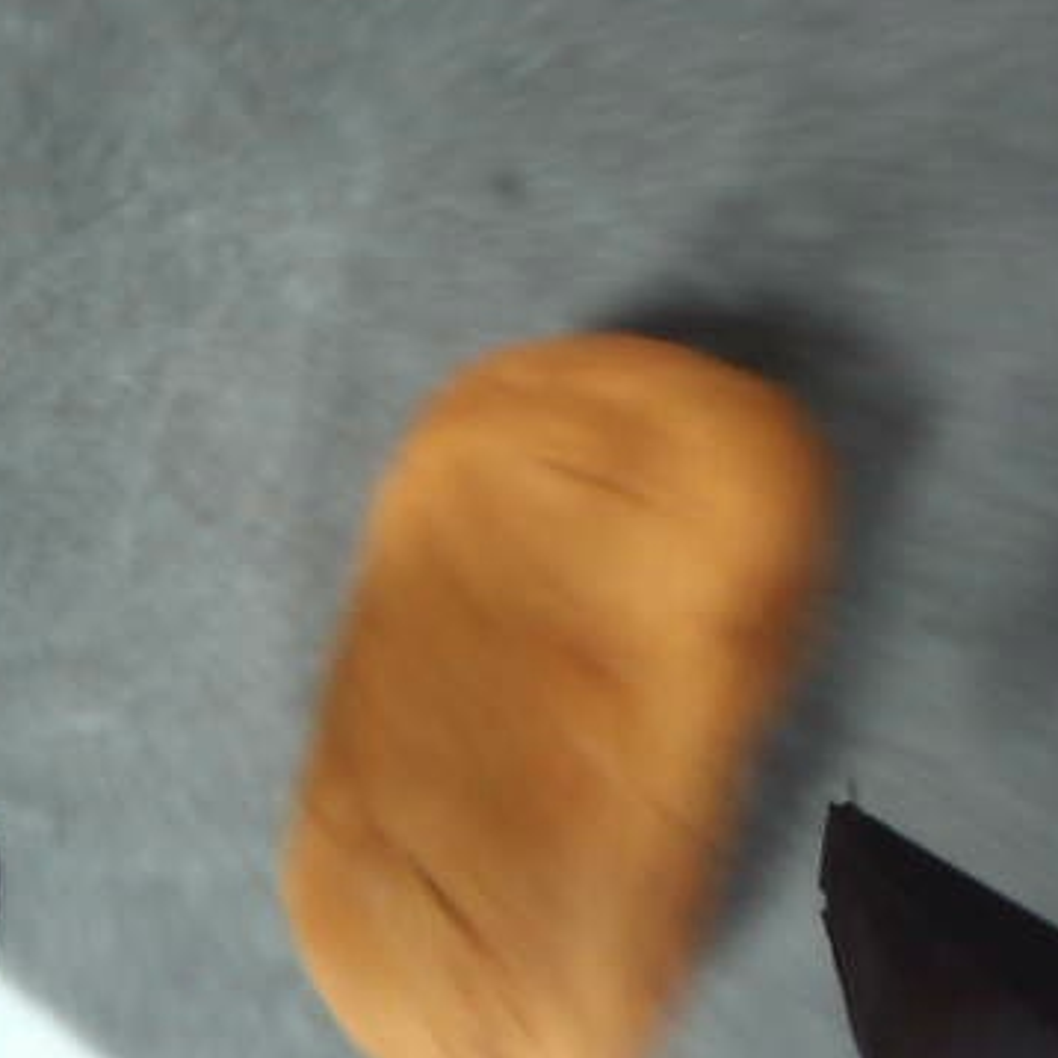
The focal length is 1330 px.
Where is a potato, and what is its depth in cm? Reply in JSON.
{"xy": [562, 716], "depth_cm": 13.0}
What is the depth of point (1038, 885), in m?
0.164
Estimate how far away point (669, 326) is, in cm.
17.0
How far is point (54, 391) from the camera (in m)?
0.194
